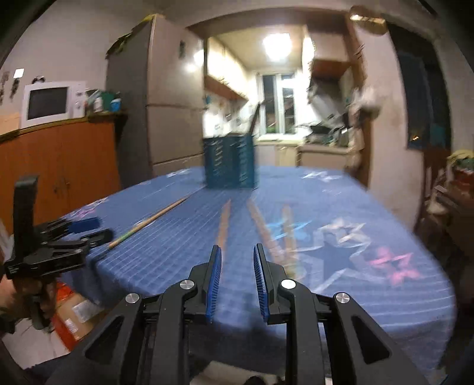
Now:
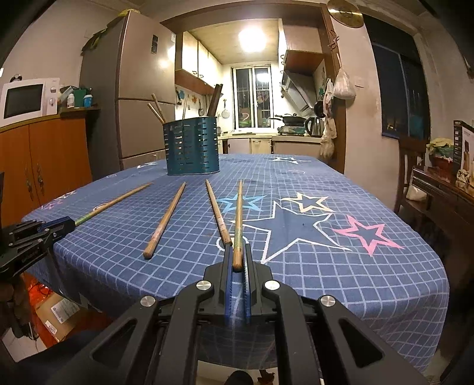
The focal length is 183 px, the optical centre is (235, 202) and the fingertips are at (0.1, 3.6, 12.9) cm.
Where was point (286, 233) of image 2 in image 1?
[329, 265]
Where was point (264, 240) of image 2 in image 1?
[312, 271]
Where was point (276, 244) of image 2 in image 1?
[322, 276]
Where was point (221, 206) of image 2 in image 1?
[269, 233]
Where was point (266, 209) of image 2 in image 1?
[309, 238]
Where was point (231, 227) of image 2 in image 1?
[283, 258]
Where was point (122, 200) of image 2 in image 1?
[164, 216]
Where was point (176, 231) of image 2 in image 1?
[233, 260]
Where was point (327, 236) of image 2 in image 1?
[362, 268]
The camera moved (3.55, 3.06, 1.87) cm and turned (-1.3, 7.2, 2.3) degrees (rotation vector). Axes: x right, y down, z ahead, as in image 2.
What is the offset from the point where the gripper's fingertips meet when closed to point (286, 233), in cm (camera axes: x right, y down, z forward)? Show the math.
Match in image 1: (329, 265)
Lens distortion: too large to triangulate
Depth: about 16.2 cm
Right of the camera: about 4.6 cm
Down from the camera: about 2.9 cm
Offset = (right, down, depth) - fingertips = (4.6, 2.9, 16.2) - (0.1, 3.6, 12.9) = (4.5, -0.7, 3.3) cm
If I closed now, would that point be between the fingertips? no
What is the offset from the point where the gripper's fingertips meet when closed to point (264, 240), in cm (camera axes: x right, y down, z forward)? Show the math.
Match in image 1: (312, 271)
Lens distortion: too large to triangulate
Depth: about 15.5 cm
Right of the camera = (x - centre x) * depth / focal length = (264 - 235) * 15.5 / 183 = 2.5 cm
Down from the camera = (y - centre y) * depth / focal length = (240 - 202) * 15.5 / 183 = 3.2 cm
Offset = (right, down, depth) - fingertips = (2.5, 3.2, 15.5) - (0.1, 3.6, 12.9) = (2.4, -0.4, 2.6) cm
If I closed now, would that point be between the fingertips? no
